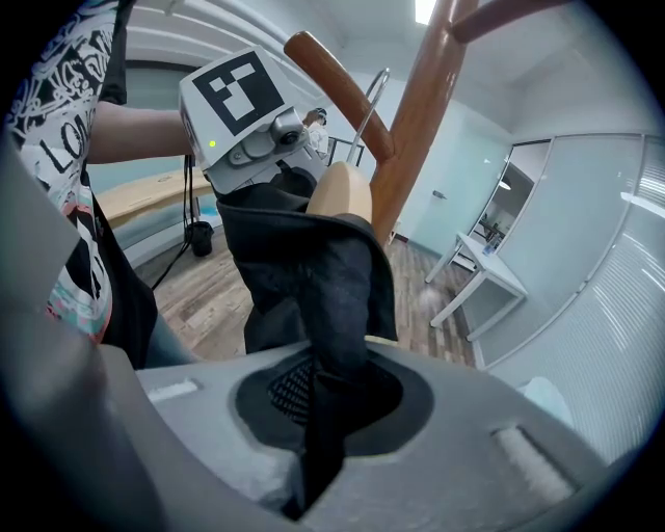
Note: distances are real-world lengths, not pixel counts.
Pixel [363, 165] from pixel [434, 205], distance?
about 4.4 ft
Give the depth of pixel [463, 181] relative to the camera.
about 6.0 ft
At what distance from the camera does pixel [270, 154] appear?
about 0.4 ft
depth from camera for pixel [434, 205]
about 7.2 ft
